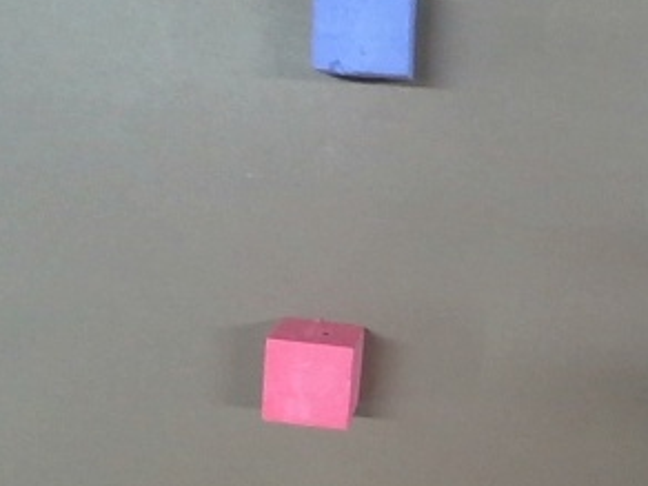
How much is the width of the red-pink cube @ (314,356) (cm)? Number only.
6.3
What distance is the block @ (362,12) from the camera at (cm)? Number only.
53.3
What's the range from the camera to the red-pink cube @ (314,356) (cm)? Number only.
57.6
